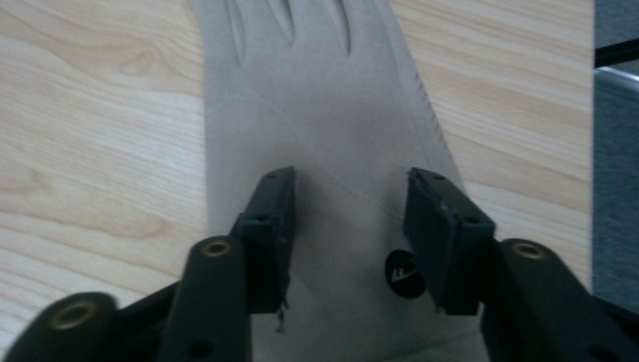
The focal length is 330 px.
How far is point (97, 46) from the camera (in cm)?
14.0
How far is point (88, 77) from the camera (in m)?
0.133
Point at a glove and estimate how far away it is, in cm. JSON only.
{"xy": [318, 106], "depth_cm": 11.3}
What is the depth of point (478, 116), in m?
0.133
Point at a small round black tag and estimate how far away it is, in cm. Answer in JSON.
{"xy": [404, 279], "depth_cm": 9.3}
